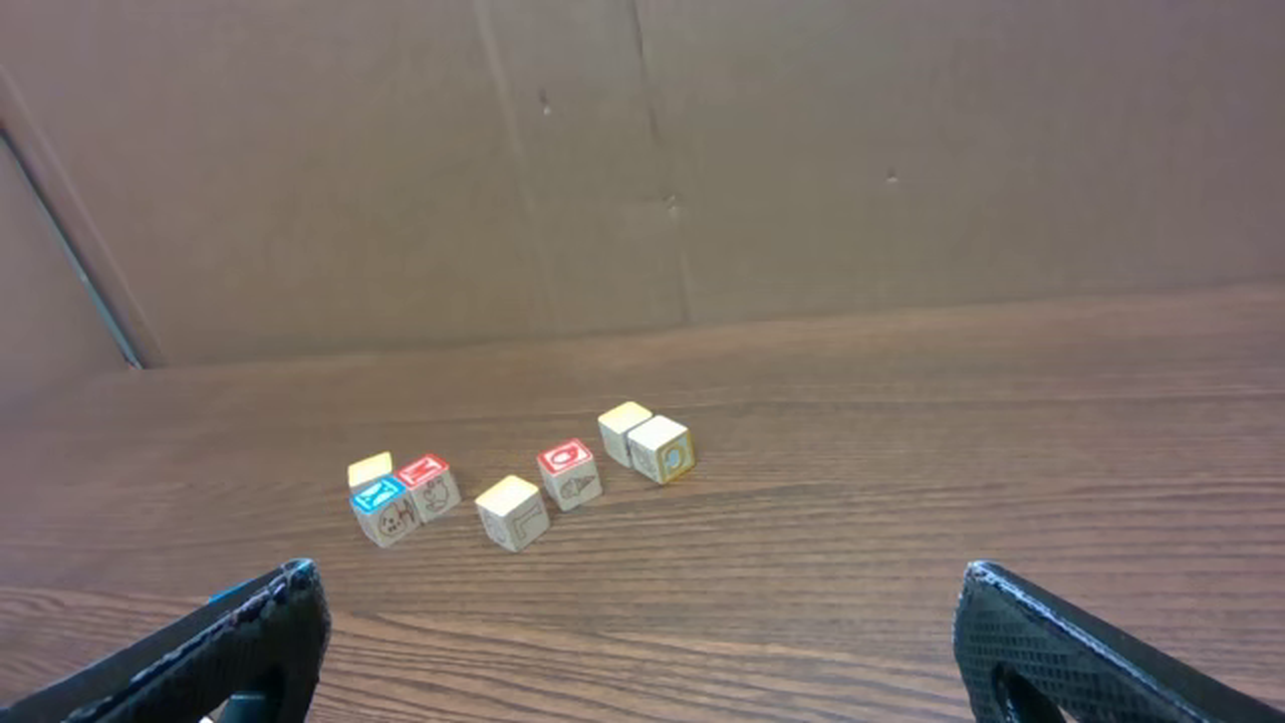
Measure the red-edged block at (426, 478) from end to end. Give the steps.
Actual span ~ 4.2 cm
Edges: (415, 460), (446, 511)
Span in the image = sqrt((446 - 415)**2 + (511 - 460)**2) = 60 px
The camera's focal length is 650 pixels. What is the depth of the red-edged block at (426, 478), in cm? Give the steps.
Distance = focal length * actual span / span in the image = 650 * 4.2 / 60 = 45.5 cm
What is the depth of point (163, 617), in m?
0.408
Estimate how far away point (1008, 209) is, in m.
0.528
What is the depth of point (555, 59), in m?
0.574
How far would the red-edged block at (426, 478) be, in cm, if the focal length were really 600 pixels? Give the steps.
Distance = focal length * actual span / span in the image = 600 * 4.2 / 60 = 42.0 cm
